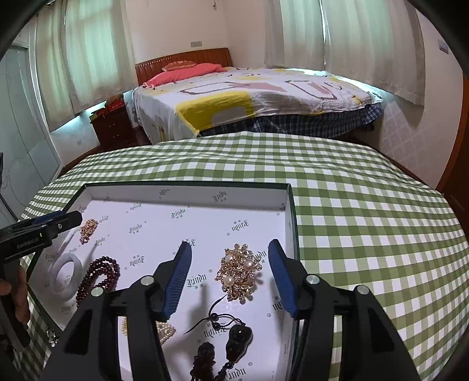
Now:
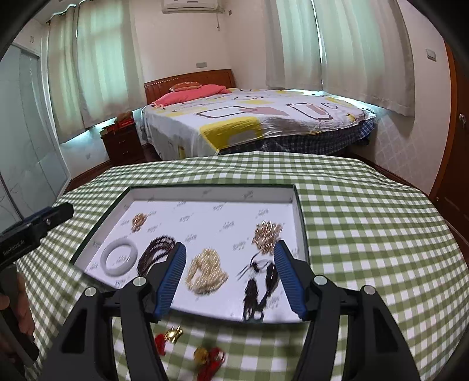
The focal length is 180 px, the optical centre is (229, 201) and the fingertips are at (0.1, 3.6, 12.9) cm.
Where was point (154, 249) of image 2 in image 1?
[95, 273]
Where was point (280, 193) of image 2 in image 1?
[268, 196]
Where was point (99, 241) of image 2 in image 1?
[52, 253]
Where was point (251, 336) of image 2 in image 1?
out of view
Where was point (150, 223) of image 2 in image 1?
[99, 234]
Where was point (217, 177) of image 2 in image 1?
[185, 168]
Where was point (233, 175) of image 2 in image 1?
[205, 165]
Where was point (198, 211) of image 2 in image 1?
[153, 218]
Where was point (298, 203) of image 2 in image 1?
[292, 209]
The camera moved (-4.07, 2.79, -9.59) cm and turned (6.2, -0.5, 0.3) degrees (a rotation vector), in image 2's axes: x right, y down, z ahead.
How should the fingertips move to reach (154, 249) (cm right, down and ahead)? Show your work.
Same point in image 1: (95, 273)
Lens distortion: too large to triangulate
Depth by eye ≈ 23.6 cm
Right of the camera ≈ -10.7 cm
Down from the camera ≈ 6.9 cm
From the fingertips = (right, down, depth) - fingertips = (-10.7, 6.9, 23.6) - (0.1, 3.6, 12.9) = (-10.8, 3.3, 10.7) cm
Between the fingers? no
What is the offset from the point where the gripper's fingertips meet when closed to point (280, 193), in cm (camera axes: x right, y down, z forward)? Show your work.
Same point in image 1: (268, 196)
Lens distortion: small
Without the rotation = (268, 196) rotated by (-6.2, 0.5, -0.3) degrees = (270, 215)
Parallax in y = 215 - 193 = 22 px
Pixels from centre = 215 - 201 = 14 px
Depth = (focal length · move down - pixels from centre · move ahead) / parallax = (180 · 2.79 - 14 · (-9.59)) / 22 = (502.2 - (-134.26)) / 22 = 636.46 / 22 = 28.9 cm
Right of the camera ≈ 8.6 cm
Down from the camera ≈ -1.4 cm
From the fingertips = (right, down, depth) - fingertips = (8.6, -1.4, 28.9) - (0.1, 3.6, 12.9) = (8.5, -5.0, 16.0) cm
Between the fingers? no
